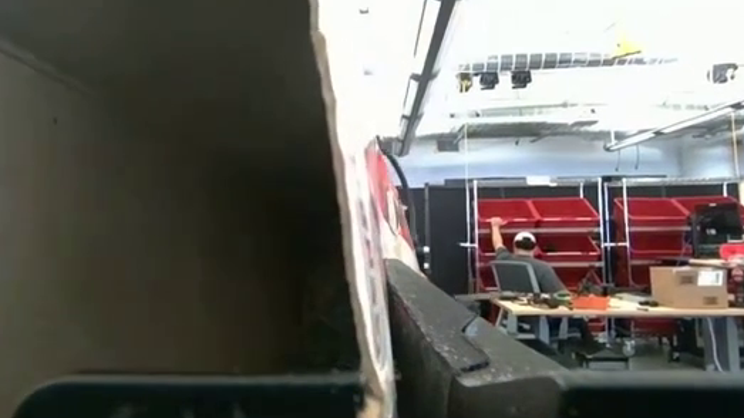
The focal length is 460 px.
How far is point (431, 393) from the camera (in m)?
0.07
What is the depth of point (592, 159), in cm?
426.1
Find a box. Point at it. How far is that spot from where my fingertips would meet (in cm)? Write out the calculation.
Where the fingertips would meet: at (376, 274), depth: about 10.9 cm
Box: at (689, 287), depth: about 268.8 cm
Ahead = object depth - fingertip depth = 268.8 - 10.9 = 257.9 cm
Right of the fingertips: about 212.1 cm
Down from the fingertips: about 52.7 cm
Straight-line distance = sqrt(ahead^2 + right^2 + down^2) = sqrt(257.9^2 + 212.1^2 + 52.7^2) = 338.0 cm
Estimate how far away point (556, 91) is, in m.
4.09
